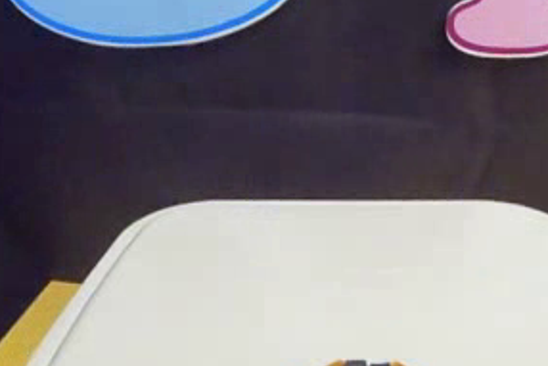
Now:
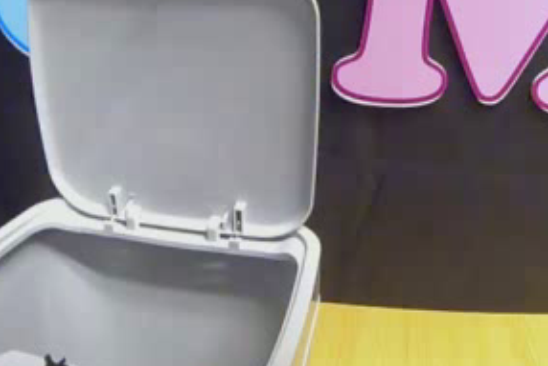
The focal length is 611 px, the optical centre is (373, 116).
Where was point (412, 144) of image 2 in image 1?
[532, 101]
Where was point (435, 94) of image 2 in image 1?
out of view
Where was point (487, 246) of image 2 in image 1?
out of view
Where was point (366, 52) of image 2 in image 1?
out of view
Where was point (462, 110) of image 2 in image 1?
out of view
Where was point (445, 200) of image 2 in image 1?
out of view
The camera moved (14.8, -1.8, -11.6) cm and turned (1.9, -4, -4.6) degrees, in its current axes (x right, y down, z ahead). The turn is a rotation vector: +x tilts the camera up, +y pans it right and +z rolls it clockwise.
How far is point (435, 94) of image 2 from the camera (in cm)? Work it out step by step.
Same point in image 1: out of view, so can't triangulate
Depth by eye ≈ 63.9 cm
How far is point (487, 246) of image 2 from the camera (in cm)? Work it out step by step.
Same point in image 1: out of view, so can't triangulate
Depth by eye ≈ 71.9 cm
